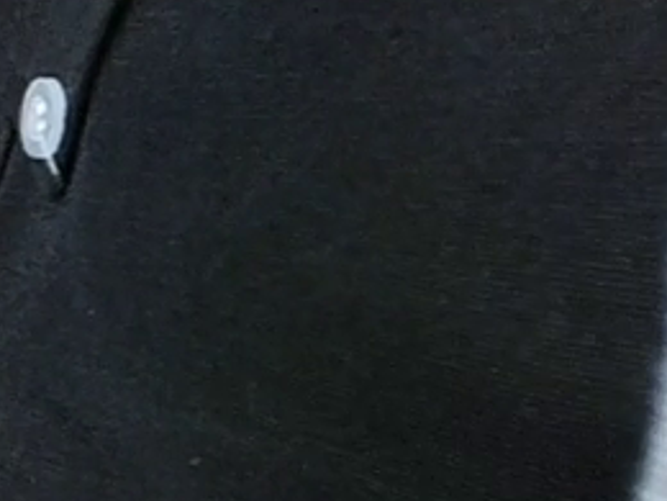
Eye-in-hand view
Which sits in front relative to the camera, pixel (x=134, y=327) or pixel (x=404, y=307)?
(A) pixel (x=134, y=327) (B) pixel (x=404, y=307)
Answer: (B)
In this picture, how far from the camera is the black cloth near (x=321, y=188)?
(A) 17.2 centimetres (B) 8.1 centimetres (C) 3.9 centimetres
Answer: (B)
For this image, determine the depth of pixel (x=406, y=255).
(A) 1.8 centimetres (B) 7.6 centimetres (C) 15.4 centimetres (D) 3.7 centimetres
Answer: (B)
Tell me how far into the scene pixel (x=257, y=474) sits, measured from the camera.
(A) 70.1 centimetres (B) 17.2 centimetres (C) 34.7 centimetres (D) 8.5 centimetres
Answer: (D)
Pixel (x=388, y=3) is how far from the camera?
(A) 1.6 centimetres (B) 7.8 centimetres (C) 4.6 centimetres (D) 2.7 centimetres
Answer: (B)
